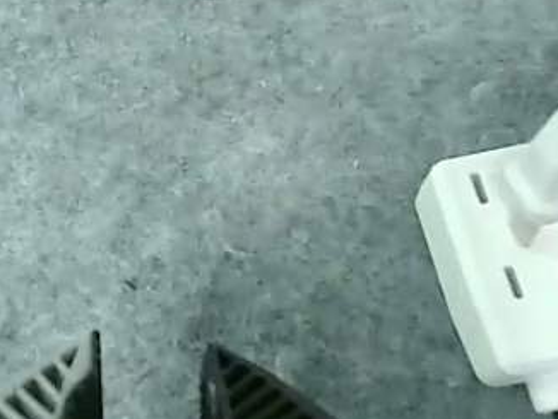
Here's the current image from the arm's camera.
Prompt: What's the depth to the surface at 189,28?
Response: 19.8 centimetres.

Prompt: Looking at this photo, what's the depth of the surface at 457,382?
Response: 16.5 centimetres.

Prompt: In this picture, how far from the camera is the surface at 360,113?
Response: 18.8 centimetres.

